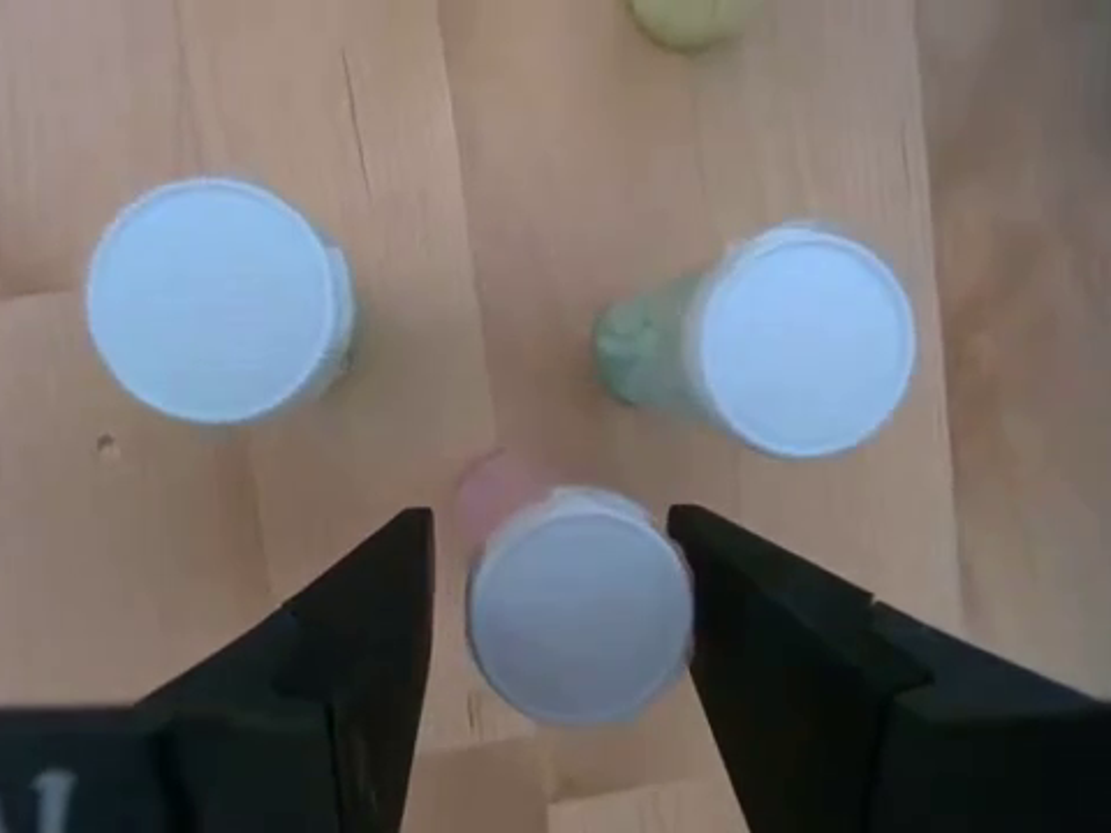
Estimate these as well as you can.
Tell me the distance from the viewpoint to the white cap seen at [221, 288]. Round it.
8 cm
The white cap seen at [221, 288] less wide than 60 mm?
yes
